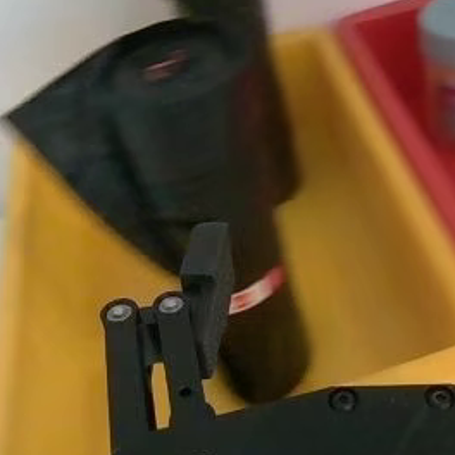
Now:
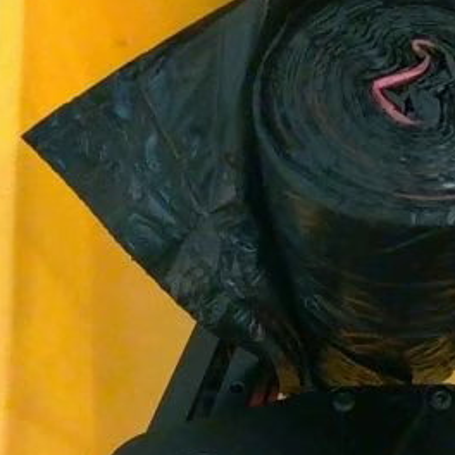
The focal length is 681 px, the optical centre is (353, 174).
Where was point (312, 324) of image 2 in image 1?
[160, 207]
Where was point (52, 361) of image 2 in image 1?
[49, 341]
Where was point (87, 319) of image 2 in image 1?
[79, 337]
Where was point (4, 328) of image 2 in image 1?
[14, 301]
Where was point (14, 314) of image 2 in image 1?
[21, 295]
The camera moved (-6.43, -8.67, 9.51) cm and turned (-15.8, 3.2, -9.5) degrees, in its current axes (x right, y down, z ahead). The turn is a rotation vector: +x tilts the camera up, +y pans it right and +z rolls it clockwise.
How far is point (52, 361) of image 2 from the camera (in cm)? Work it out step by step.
Same point in image 1: (49, 341)
Lens distortion: small
Without the rotation = (49, 341) rotated by (15.8, -3.2, 9.5) degrees = (0, 97)
Shift in y = 97 - 361 = -264 px
Pixels from centre = 97 - 174 = -77 px
Depth = (focal length * move down - pixels from centre * move ahead) / shift = (681 * (-8.67) - (-77) * 9.51) / (-264) = (-5904.27 - (-732.27)) / (-264) = -5172 / (-264) = 19.6 cm
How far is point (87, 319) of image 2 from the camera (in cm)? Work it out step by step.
Same point in image 1: (79, 337)
Lens distortion: small
Without the rotation = (79, 337) rotated by (15.8, -3.2, 9.5) degrees = (31, 98)
Shift in y = 98 - 319 = -221 px
Pixels from centre = 98 - 174 = -76 px
Depth = (focal length * move down - pixels from centre * move ahead) / shift = (681 * (-8.67) - (-76) * 9.51) / (-221) = (-5904.27 - (-722.76)) / (-221) = -5181.51 / (-221) = 23.4 cm
